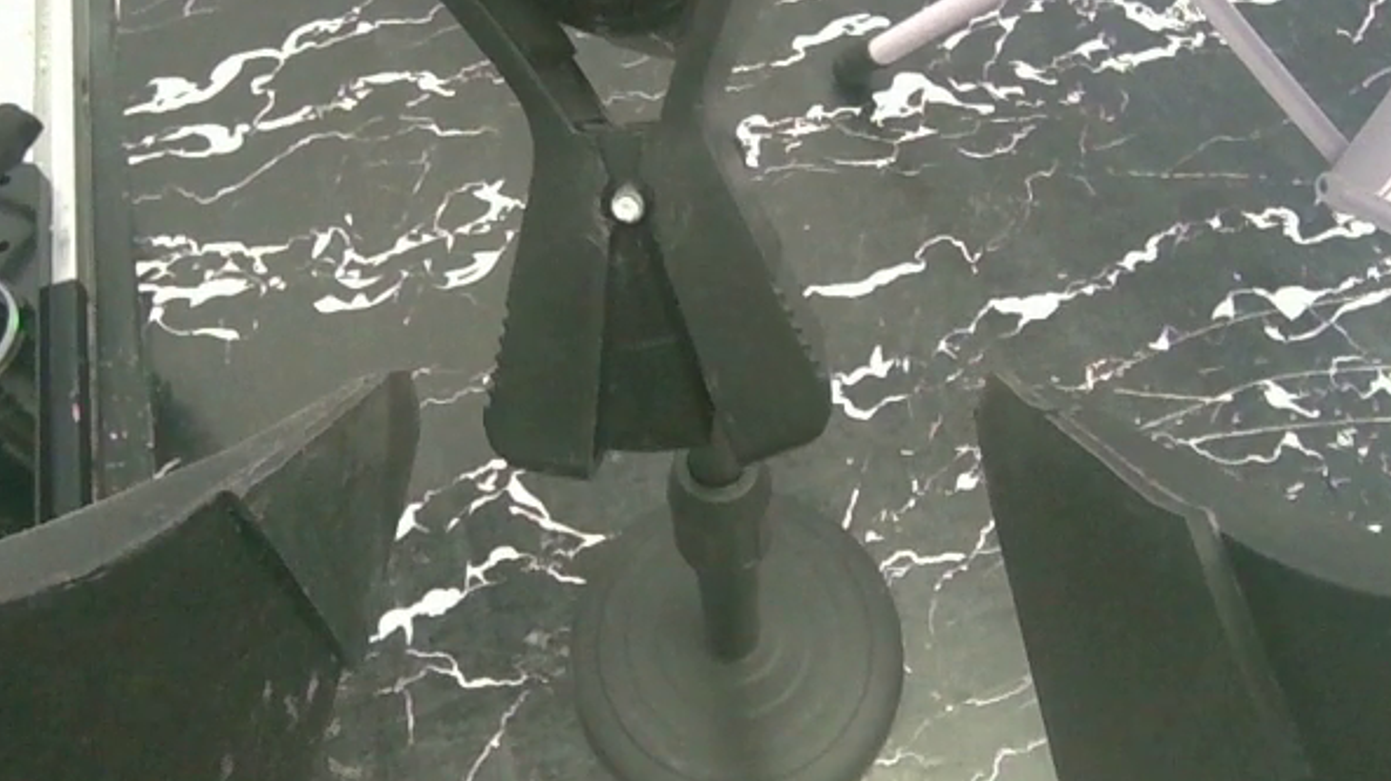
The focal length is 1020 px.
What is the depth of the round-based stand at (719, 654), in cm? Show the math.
Physical size ~ 11.0 cm
Edge pixels: (573, 654), (901, 654)
Size in the image = 901 - 573 = 328 px
Depth = focal length * physical size / size in the image = 1020 * 11.0 / 328 = 34.2 cm
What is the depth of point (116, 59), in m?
0.511
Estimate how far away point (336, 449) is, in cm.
11.7
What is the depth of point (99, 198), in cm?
46.1
